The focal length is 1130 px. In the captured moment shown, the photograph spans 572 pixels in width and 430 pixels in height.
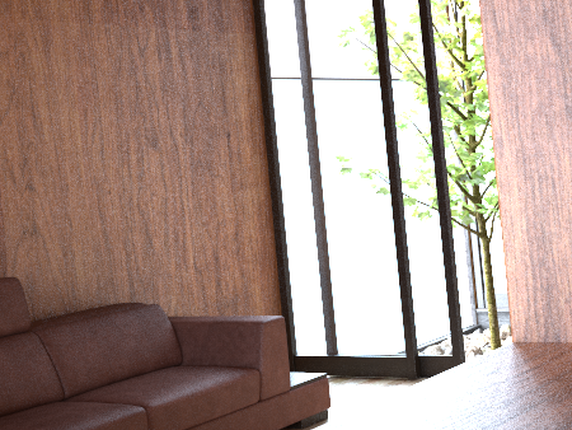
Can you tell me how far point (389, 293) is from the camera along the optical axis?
17.9 feet

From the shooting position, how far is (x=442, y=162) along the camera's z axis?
206 inches

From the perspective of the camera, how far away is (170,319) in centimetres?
481

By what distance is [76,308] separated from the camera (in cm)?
476

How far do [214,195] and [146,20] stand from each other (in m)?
0.90

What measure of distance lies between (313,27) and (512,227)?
4.84m

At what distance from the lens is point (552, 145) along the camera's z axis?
0.80 meters

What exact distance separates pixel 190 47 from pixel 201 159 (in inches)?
21.1

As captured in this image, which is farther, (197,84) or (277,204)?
(277,204)

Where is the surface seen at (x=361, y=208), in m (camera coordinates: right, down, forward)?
(0.37, -0.03, 5.50)

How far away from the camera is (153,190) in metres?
5.14

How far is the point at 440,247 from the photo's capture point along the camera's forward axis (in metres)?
5.31

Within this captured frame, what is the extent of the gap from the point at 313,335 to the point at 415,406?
511 cm

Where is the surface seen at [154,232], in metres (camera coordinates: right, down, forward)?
(-0.59, 0.07, 5.14)

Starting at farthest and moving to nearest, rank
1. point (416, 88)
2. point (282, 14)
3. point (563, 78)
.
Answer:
point (282, 14), point (416, 88), point (563, 78)

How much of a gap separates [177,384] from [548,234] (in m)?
3.48

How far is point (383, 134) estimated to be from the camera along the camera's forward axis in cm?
538

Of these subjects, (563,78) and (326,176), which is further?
(326,176)

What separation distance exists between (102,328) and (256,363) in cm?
61

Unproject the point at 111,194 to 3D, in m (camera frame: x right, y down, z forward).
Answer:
(-0.75, -0.09, 4.94)

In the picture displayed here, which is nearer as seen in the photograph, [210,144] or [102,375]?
[102,375]

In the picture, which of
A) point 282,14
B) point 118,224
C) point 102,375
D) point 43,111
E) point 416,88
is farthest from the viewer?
point 282,14

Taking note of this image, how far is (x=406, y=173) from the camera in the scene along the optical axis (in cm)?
538
